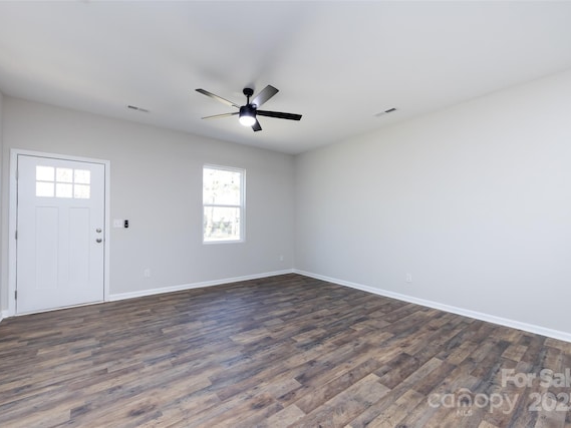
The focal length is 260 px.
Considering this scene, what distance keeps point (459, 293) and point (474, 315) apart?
295mm

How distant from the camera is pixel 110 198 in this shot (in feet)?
13.1

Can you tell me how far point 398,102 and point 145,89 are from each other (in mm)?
3192

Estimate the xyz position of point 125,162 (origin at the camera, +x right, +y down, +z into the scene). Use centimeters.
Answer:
(-252, -81, 414)

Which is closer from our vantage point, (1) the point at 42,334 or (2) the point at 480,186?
(1) the point at 42,334

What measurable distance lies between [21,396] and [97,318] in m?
1.54

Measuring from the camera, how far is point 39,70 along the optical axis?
109 inches

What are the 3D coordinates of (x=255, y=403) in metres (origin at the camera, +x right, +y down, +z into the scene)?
(-0.20, 1.28, 1.78)

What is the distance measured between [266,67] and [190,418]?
2995 millimetres

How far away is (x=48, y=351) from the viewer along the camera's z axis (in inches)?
97.2

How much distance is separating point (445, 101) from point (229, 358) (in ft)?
12.9

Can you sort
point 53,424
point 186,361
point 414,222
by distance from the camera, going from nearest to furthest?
point 53,424 < point 186,361 < point 414,222

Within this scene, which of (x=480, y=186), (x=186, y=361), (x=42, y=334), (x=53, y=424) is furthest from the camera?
(x=480, y=186)

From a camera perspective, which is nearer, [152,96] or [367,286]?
[152,96]

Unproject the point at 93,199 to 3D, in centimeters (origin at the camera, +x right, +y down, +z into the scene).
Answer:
(-283, -21, 387)

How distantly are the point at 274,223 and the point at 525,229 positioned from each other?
4.14m

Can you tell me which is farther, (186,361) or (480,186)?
(480,186)

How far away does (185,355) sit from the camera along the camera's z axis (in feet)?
7.90

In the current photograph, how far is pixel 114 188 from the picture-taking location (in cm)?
404

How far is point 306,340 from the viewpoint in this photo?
8.93ft

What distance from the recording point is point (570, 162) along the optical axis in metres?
2.75

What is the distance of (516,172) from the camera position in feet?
10.1

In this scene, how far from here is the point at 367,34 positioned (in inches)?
88.1
